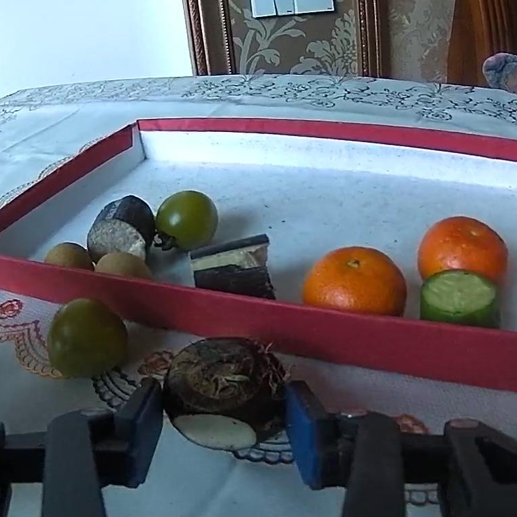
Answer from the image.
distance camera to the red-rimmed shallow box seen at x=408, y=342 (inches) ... 6.8
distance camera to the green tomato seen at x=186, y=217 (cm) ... 26.7
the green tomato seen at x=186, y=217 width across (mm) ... 34
